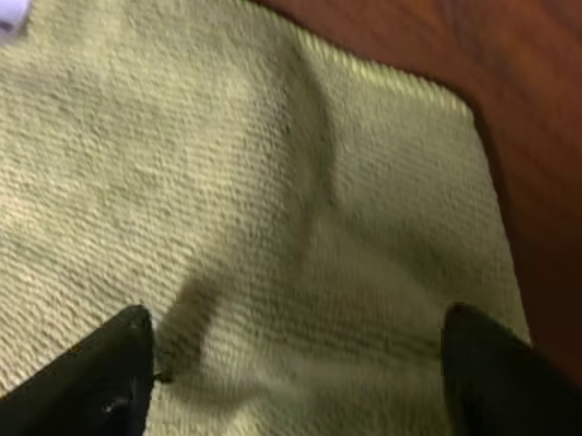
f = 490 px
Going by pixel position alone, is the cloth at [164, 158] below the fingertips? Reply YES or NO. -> NO
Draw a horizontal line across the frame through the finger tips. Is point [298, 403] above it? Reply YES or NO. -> NO
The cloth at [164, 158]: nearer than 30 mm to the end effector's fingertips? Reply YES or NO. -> NO
